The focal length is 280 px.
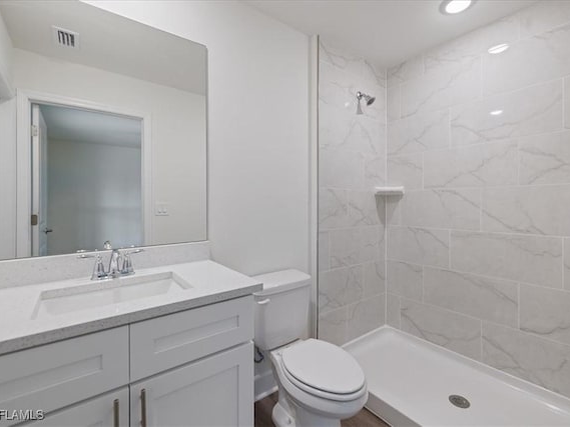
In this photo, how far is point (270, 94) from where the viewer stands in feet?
5.62

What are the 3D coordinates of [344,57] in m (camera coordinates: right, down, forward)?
(0.43, -1.12, 2.02)

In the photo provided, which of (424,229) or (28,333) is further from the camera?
(424,229)

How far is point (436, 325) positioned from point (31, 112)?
8.36 ft

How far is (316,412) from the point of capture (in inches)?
45.7

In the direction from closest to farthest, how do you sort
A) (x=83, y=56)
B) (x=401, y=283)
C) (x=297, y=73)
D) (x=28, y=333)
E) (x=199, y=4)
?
(x=28, y=333) < (x=83, y=56) < (x=199, y=4) < (x=297, y=73) < (x=401, y=283)

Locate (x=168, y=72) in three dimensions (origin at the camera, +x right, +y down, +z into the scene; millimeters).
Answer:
(-573, -701, 1429)

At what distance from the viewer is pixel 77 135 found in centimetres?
122

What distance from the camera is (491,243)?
1.71 meters

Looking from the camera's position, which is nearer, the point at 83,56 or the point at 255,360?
the point at 83,56

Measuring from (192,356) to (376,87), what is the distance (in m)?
2.23

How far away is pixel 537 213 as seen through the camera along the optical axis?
5.02ft

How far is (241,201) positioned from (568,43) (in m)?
1.91

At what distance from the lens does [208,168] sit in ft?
4.89

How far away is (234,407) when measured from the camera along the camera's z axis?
1024 mm

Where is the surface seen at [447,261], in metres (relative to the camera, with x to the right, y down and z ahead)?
(1.14, 0.34, 1.93)

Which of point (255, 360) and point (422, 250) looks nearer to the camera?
point (255, 360)

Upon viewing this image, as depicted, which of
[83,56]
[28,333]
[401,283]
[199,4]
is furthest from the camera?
[401,283]

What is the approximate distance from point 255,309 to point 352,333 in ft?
3.37

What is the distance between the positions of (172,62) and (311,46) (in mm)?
931

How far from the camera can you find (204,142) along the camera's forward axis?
148 cm

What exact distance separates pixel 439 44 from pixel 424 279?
5.53 ft

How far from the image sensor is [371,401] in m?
1.60
